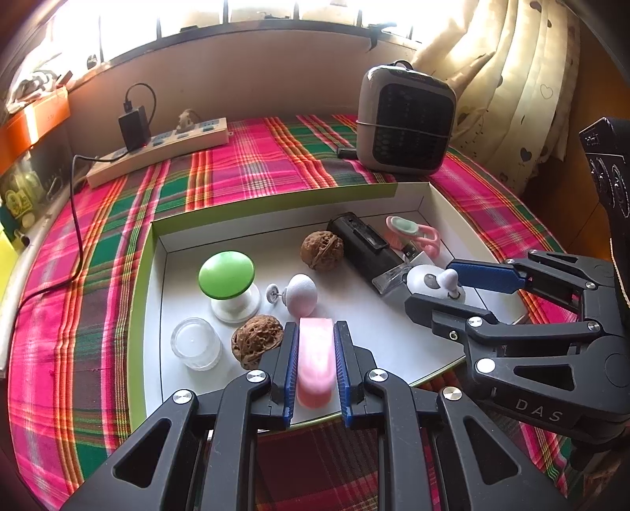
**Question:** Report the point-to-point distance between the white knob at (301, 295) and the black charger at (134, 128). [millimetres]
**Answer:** 365 mm

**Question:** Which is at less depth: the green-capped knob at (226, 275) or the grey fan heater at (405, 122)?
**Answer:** The green-capped knob

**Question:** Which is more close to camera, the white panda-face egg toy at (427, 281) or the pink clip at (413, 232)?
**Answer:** The white panda-face egg toy

